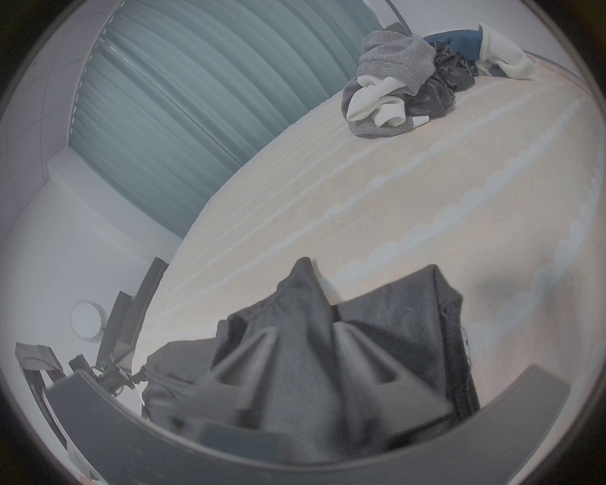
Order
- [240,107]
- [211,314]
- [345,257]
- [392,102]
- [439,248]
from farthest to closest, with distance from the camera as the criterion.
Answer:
1. [240,107]
2. [211,314]
3. [392,102]
4. [345,257]
5. [439,248]

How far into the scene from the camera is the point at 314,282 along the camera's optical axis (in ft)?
0.446

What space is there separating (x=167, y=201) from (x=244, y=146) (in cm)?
128.0

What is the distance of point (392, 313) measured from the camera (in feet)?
0.266

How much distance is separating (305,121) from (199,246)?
0.715m

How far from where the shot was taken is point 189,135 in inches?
46.13

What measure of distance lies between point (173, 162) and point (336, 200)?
1.979 m

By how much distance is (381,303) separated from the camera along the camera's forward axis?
0.090 m

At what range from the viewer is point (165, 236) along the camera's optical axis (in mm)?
1950

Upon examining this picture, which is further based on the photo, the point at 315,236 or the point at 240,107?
the point at 240,107

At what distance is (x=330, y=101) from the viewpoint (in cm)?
66.2

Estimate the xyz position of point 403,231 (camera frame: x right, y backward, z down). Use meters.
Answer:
(0.076, -0.113, -0.008)

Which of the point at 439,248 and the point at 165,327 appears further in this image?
the point at 165,327

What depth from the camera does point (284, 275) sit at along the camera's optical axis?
0.551 feet

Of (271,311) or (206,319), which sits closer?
(271,311)

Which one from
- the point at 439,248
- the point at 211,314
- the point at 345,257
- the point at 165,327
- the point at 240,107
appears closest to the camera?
the point at 439,248

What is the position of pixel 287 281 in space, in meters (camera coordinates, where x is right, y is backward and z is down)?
(-0.015, -0.158, 0.038)

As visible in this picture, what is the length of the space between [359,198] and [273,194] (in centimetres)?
20.3

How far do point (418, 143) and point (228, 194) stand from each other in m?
0.738

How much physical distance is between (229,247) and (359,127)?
12.41 inches

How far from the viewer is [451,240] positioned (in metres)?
0.086

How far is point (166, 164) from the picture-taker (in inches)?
52.57

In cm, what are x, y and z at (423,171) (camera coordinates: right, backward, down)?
(11.5, -12.7, -6.7)
